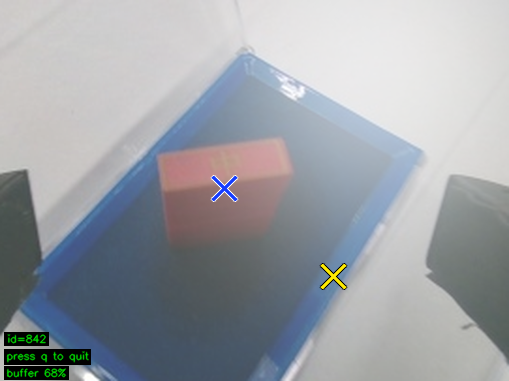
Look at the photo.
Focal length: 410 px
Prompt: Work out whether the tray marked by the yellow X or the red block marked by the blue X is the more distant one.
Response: The tray.

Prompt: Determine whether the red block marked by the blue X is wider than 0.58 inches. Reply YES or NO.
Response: YES.

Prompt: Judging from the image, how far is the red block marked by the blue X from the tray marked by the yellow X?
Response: About 2.1 inches.

